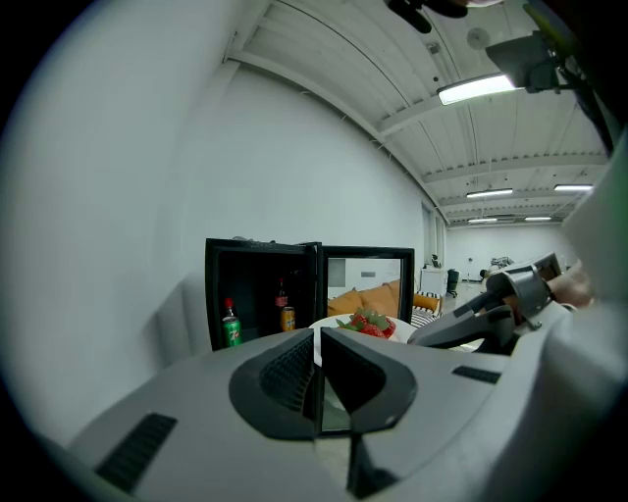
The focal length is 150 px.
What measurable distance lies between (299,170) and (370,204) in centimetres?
97.6

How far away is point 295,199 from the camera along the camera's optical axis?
1.12m

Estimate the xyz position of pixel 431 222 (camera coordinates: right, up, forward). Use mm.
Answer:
(3075, 792, 3328)

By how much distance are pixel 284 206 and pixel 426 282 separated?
9.955 ft

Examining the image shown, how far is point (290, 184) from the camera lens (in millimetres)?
1094

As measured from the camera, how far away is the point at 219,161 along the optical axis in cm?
77.9

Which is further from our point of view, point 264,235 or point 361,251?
point 264,235

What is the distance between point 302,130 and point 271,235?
1046 mm

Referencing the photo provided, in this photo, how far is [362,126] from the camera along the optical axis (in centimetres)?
156.9

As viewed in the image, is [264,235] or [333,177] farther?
[333,177]

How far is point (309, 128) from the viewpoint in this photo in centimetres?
119.6

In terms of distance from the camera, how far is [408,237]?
2.37 metres

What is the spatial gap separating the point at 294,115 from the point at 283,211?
3.277 ft

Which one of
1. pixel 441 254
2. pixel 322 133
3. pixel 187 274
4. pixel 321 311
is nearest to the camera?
pixel 321 311

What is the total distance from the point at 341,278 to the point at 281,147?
3.699 feet

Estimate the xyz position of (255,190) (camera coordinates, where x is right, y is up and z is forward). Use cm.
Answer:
(-41.3, 42.1, 93.5)

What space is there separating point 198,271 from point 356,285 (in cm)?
86.3

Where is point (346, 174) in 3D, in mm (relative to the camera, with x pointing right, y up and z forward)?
(333, 835, 1464)

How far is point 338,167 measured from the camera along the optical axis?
1392mm

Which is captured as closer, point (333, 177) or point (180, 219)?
point (180, 219)

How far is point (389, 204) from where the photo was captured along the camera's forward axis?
1964 mm

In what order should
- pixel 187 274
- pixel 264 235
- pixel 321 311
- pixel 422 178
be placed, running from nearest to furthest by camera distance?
pixel 321 311, pixel 187 274, pixel 264 235, pixel 422 178

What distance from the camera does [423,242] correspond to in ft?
9.47
